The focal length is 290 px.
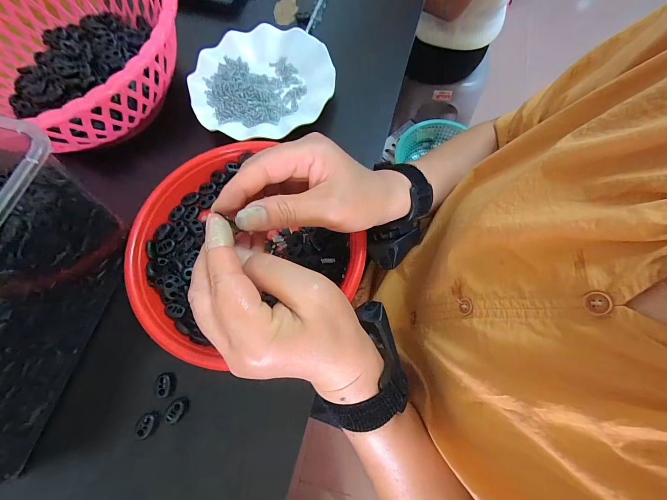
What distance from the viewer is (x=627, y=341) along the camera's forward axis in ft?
0.48

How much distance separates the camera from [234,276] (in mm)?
164

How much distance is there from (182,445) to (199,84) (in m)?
0.44

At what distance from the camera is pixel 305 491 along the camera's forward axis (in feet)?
2.77

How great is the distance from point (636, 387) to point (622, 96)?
0.581ft

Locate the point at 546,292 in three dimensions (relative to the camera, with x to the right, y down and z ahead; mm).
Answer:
(137, 28, 185)

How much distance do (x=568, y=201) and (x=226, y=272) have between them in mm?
219

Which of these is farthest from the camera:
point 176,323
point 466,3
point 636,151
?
point 466,3

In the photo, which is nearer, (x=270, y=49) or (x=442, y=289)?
(x=442, y=289)

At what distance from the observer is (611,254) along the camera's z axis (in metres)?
0.16

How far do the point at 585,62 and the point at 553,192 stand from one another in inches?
5.49

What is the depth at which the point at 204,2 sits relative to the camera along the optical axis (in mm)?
426

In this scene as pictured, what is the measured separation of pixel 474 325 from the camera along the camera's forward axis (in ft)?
0.70

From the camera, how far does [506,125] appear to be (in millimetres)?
311

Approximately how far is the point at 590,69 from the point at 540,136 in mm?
70

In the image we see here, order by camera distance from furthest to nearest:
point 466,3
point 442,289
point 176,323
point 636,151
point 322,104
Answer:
point 466,3 → point 322,104 → point 176,323 → point 442,289 → point 636,151

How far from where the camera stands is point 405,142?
0.79 metres

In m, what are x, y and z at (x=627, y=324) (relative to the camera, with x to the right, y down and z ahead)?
(0.153, 0.039, 0.149)

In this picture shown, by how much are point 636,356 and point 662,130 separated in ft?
0.40

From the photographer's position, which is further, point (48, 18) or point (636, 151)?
point (48, 18)

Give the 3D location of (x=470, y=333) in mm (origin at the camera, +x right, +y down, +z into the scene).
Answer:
(102, 62, 213)

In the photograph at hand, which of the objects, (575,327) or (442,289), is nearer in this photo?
(575,327)

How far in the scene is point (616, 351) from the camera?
0.15 meters
